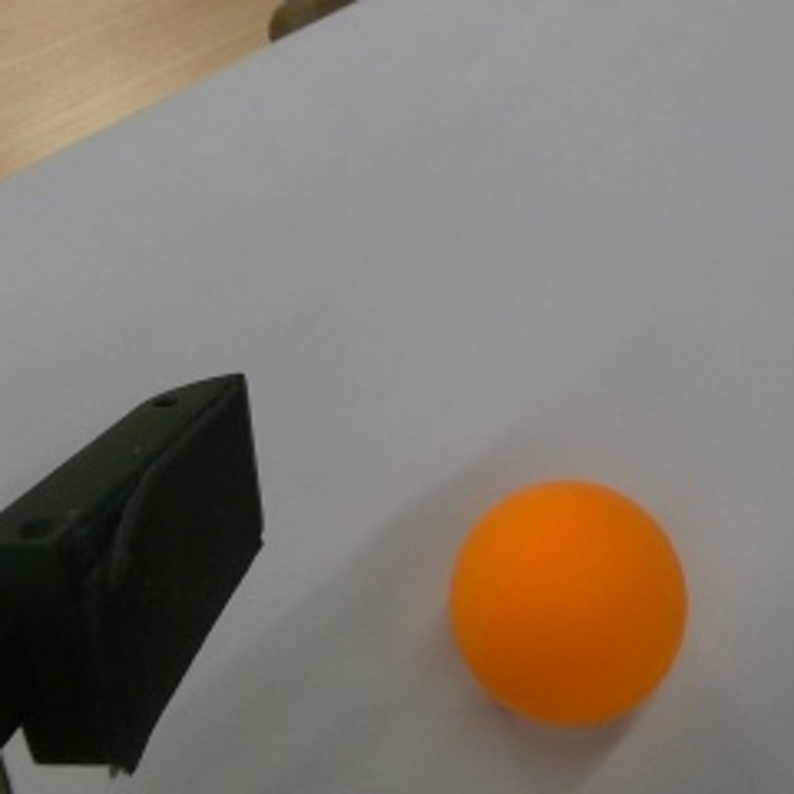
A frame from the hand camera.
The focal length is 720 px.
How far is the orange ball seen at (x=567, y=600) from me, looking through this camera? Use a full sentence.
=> The distance between the lens and the orange ball seen at (x=567, y=600) is 11.0 cm.
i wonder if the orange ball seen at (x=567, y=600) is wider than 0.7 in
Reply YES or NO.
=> YES
